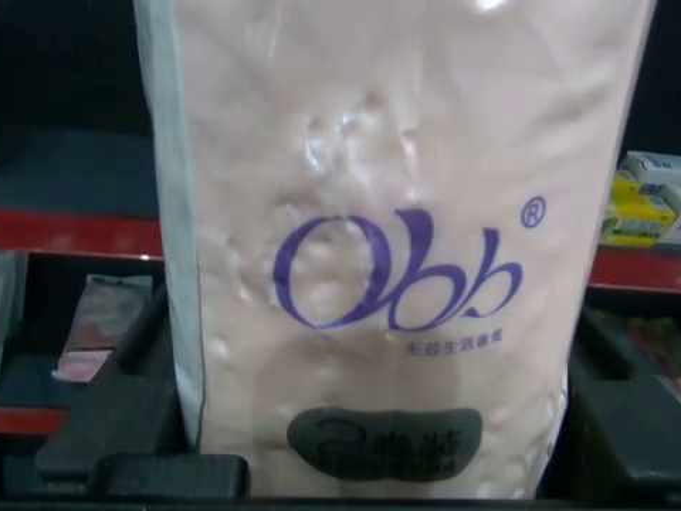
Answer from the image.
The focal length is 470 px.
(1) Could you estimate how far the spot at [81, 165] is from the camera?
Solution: The depth is 46.1 cm.
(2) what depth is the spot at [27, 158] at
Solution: Looks like 45.9 cm.
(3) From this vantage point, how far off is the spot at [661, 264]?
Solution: It's roughly 51.8 cm from the lens.
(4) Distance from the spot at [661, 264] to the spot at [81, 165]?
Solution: Estimated: 62.1 cm.
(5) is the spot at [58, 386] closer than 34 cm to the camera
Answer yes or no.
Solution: no
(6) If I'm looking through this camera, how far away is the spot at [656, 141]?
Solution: It's 59.8 cm away.
